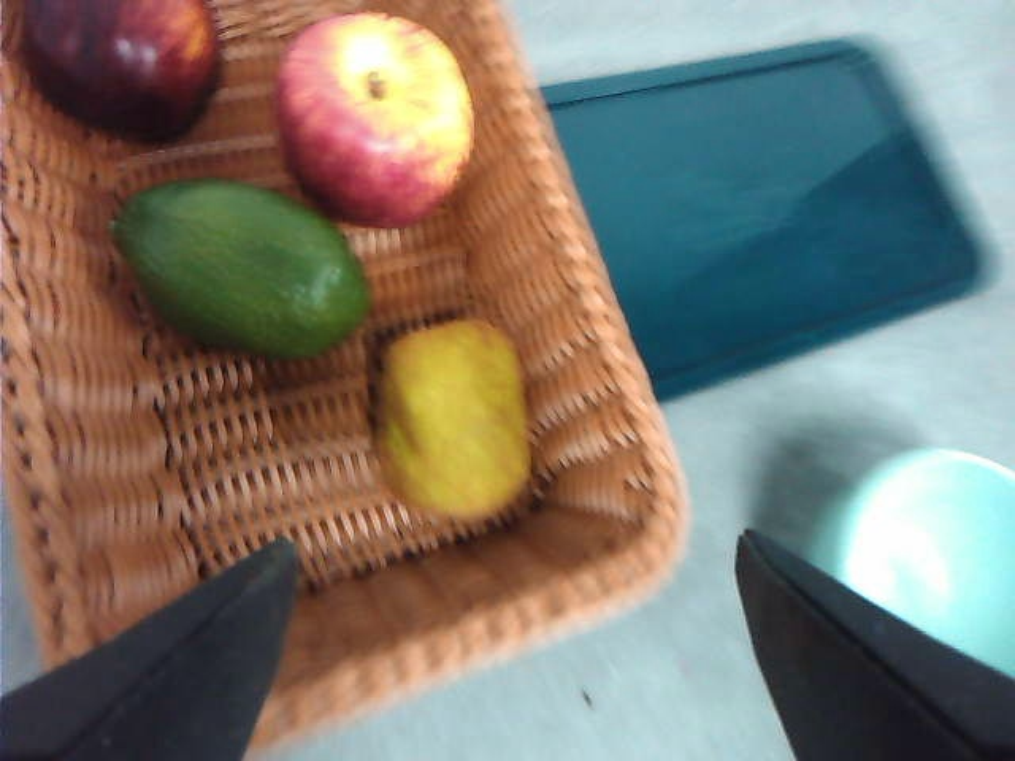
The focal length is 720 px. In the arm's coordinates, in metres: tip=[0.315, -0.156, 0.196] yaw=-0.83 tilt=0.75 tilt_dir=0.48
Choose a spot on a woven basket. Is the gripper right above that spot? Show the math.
Woven basket: at (160, 455)
Spot straight below the gripper: (436, 602)
Gap right in the image ≈ -0.095 m
Gap up in the image ≈ 0.050 m
Image right, in the arm's axes = (cos(yaw), sin(yaw)) = (cos(-0.83), sin(-0.83)) = (0.675, -0.738)
Image up, in the arm's axes = (-sin(yaw), cos(yaw)) = (0.738, 0.675)
Move = gap right · image right + gap up · image up = -0.095 · (0.675, -0.738) + 0.050 · (0.738, 0.675) = (-0.027, 0.104) m
Goal = tip + move = (0.315, -0.156) + (-0.027, 0.104) = (0.288, -0.052) m
Length of the move = √((-0.027)² + 0.104²) = 0.107 m
Lined up (within 0.02 m)? 0.107 ≥ 0.02, so no
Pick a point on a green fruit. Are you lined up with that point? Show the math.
Green fruit: at (238, 265)
Spot straight below the gripper: (436, 602)
Gap right in the image ≈ -0.070 m
Gap up in the image ≈ 0.104 m
Image right, in the arm's axes = (cos(yaw), sin(yaw)) = (cos(-0.83), sin(-0.83)) = (0.675, -0.738)
Image up, in the arm's axes = (-sin(yaw), cos(yaw)) = (0.738, 0.675)
Move = gap right · image right + gap up · image up = -0.070 · (0.675, -0.738) + 0.104 · (0.738, 0.675) = (0.030, 0.122) m
Goal = tip + move = (0.315, -0.156) + (0.030, 0.122) = (0.345, -0.034) m
Length of the move = √(0.030² + 0.122²) = 0.126 m
Lined up (within 0.02 m)? 0.126 ≥ 0.02, so no
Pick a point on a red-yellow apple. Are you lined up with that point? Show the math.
Red-yellow apple: at (375, 103)
Spot straight below the gripper: (436, 602)
Gap right in the image ≈ -0.032 m
Gap up in the image ≈ 0.161 m
Image right, in the arm's axes = (cos(yaw), sin(yaw)) = (cos(-0.83), sin(-0.83)) = (0.675, -0.738)
Image up, in the arm's axes = (-sin(yaw), cos(yaw)) = (0.738, 0.675)
Move = gap right · image right + gap up · image up = -0.032 · (0.675, -0.738) + 0.161 · (0.738, 0.675) = (0.097, 0.132) m
Goal = tip + move = (0.315, -0.156) + (0.097, 0.132) = (0.412, -0.024) m
Length of the move = √(0.097² + 0.132²) = 0.164 m
Lined up (within 0.02 m)? 0.164 ≥ 0.02, so no
